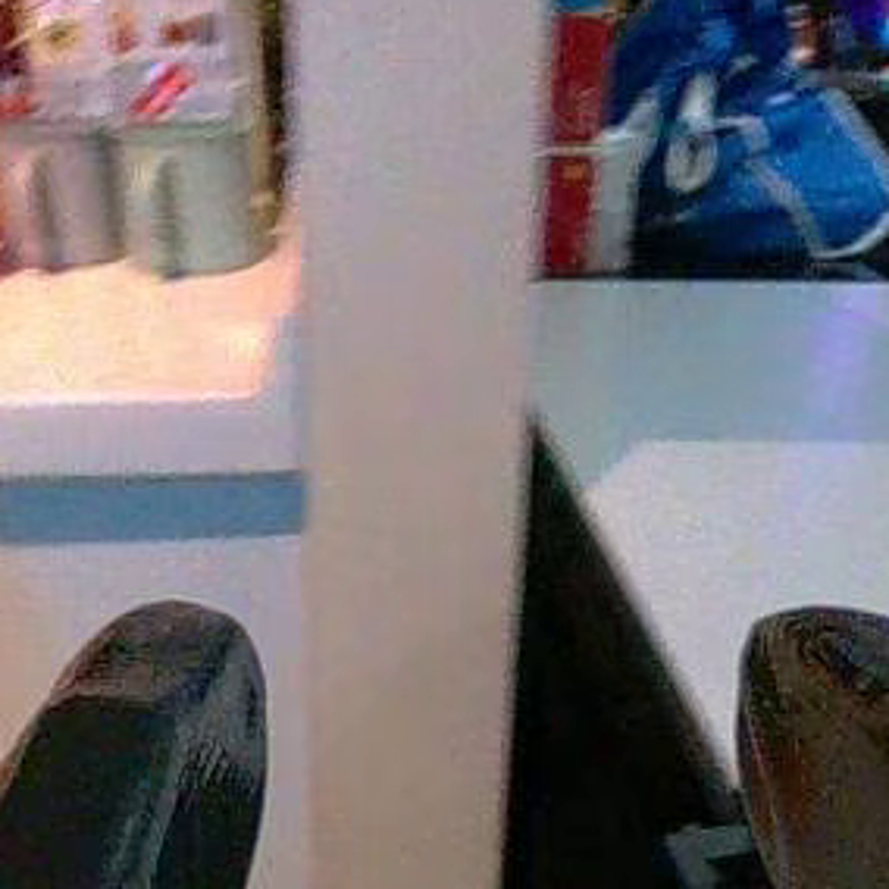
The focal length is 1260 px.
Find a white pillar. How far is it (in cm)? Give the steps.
Pixel: (411, 442)
Endpoints: (302, 585), (514, 585)
Span in the image = 514 - 302 = 212 px
Actual span: about 9.5 cm
Distance = focal length * actual span / span in the image = 1260 * 9.5 / 212 = 56.5 cm
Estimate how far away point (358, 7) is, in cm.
45.5
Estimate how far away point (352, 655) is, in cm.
57.8
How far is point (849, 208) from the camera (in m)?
1.151
